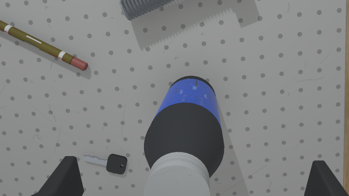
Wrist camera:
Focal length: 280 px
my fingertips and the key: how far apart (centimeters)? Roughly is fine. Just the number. 19
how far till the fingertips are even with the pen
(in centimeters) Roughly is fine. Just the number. 15
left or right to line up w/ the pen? left
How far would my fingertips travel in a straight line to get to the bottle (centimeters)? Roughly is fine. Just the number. 2
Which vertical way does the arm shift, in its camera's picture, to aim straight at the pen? up
